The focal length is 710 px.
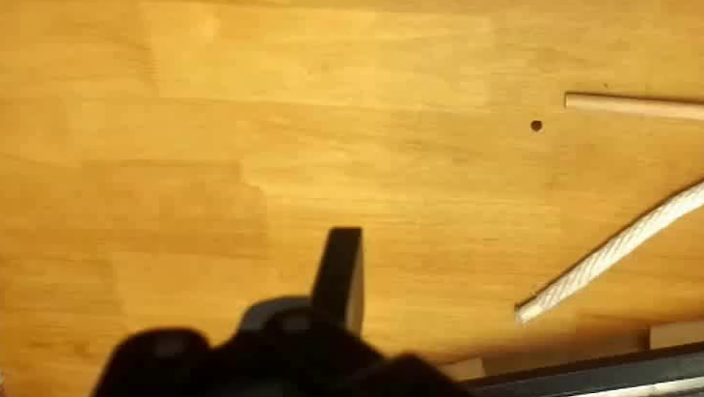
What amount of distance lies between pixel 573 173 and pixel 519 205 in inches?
2.07

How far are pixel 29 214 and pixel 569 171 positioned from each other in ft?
1.575

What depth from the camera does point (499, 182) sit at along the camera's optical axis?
0.578 meters

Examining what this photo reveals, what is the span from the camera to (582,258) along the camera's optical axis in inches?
23.63

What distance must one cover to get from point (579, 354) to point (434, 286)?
0.508 feet

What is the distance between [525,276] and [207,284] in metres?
0.293

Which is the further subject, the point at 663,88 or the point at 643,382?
the point at 643,382

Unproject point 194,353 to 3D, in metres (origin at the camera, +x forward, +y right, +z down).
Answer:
(0.109, -0.023, 0.023)

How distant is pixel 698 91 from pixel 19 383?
71.7 centimetres

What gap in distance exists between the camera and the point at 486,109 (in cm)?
54.8

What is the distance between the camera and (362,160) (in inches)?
23.19

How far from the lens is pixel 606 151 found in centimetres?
54.9

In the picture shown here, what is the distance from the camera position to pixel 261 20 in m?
0.545

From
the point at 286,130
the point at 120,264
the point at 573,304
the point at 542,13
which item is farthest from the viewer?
the point at 120,264

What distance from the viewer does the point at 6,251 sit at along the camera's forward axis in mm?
697

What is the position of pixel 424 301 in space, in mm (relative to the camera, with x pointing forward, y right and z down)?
(649, 68, 95)

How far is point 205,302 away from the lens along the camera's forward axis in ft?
2.261

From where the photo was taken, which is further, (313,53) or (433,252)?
(433,252)

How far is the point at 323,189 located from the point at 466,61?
0.166 m

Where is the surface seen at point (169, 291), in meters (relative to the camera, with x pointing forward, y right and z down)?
(0.690, -0.170, 0.087)

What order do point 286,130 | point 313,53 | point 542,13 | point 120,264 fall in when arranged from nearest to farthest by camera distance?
point 542,13 < point 313,53 < point 286,130 < point 120,264

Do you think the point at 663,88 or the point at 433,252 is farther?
the point at 433,252

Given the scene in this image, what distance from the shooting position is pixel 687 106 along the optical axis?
1.678 feet
